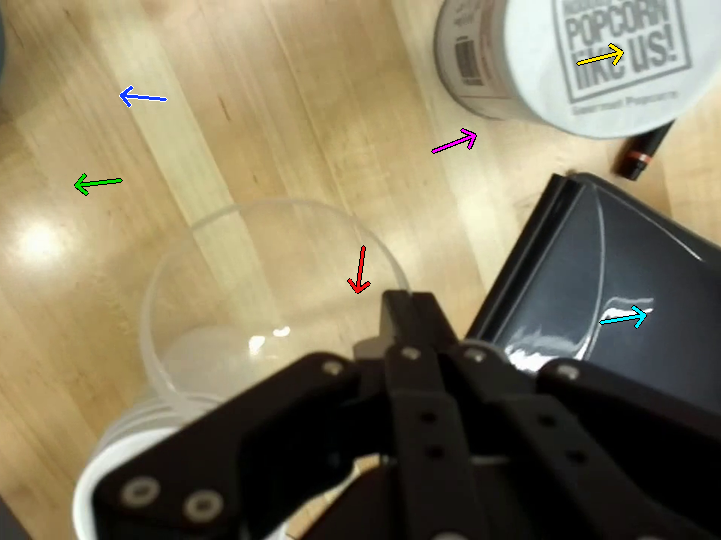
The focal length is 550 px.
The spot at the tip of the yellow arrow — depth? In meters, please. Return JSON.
{"answer_m": 0.190}
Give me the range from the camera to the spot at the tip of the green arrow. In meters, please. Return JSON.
{"answer_m": 0.267}
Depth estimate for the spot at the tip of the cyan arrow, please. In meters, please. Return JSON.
{"answer_m": 0.318}
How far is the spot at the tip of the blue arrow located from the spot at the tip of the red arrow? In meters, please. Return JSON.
{"answer_m": 0.155}
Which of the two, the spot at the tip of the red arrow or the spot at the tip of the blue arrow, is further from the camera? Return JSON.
{"answer": "spot at the tip of the red arrow"}
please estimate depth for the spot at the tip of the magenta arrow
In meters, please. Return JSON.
{"answer_m": 0.283}
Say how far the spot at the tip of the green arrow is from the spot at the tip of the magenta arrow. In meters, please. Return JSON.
{"answer_m": 0.202}
